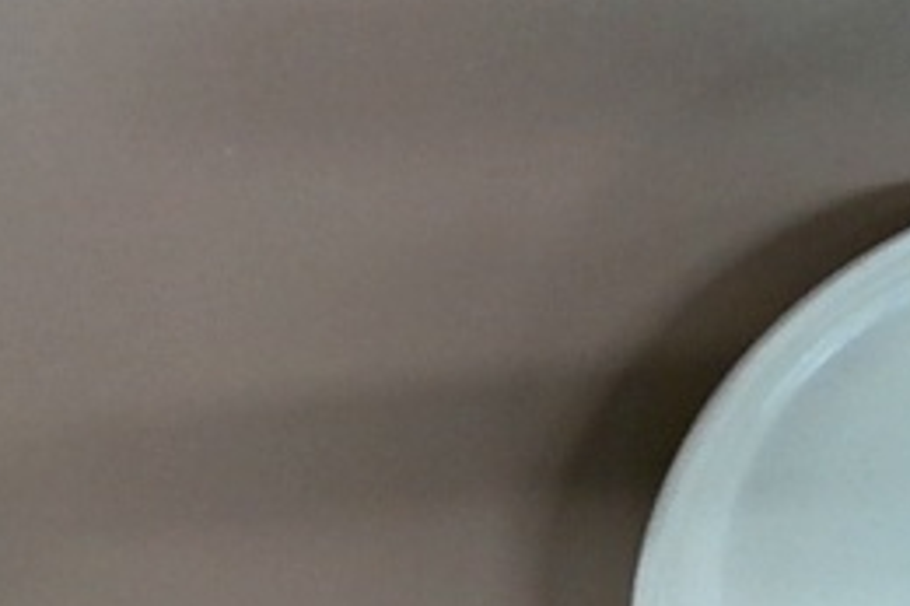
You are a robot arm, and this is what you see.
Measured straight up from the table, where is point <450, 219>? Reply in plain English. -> Point <450, 219> is 0 millimeters above the table.
